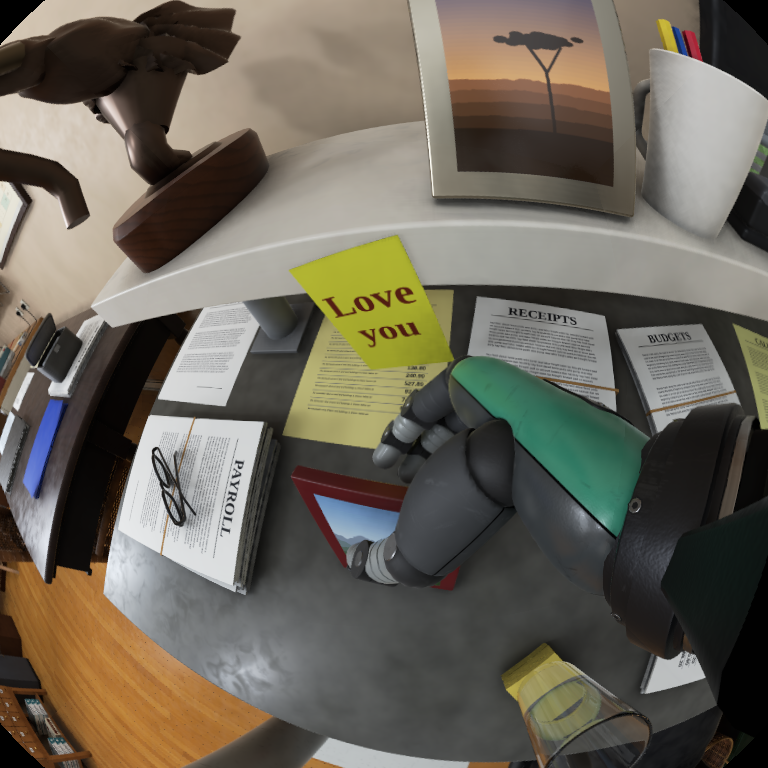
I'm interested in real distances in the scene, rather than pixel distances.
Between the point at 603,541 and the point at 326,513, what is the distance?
0.203 meters

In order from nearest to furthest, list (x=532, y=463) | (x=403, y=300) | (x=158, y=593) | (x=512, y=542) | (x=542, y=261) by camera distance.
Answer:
(x=532, y=463)
(x=542, y=261)
(x=403, y=300)
(x=512, y=542)
(x=158, y=593)

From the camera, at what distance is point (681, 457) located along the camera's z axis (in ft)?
0.129

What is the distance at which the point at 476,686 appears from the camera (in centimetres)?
20.6

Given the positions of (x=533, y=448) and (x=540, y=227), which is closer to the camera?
(x=533, y=448)

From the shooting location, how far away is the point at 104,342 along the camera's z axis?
0.628 metres

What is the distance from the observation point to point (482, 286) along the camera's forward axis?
1.573 feet

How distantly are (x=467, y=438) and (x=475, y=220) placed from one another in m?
0.106

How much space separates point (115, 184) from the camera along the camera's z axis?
0.430 m

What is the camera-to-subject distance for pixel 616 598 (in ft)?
0.141

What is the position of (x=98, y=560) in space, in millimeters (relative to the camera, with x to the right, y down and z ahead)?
(-1053, 651, 651)

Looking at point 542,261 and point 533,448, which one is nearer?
point 533,448

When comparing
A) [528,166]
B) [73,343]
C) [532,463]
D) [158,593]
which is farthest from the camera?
[73,343]

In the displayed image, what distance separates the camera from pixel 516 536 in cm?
28.8

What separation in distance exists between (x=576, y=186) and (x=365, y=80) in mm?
409

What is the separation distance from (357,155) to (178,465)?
455mm

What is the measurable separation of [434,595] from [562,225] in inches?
13.56

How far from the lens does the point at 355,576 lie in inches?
5.51

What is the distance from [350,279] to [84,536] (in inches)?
36.10

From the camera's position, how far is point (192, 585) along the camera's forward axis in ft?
1.052

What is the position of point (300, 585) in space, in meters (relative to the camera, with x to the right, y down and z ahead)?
(-0.100, 0.241, 0.306)

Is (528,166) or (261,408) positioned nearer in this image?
(528,166)

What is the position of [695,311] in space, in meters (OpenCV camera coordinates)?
(0.587, -0.137, 0.357)
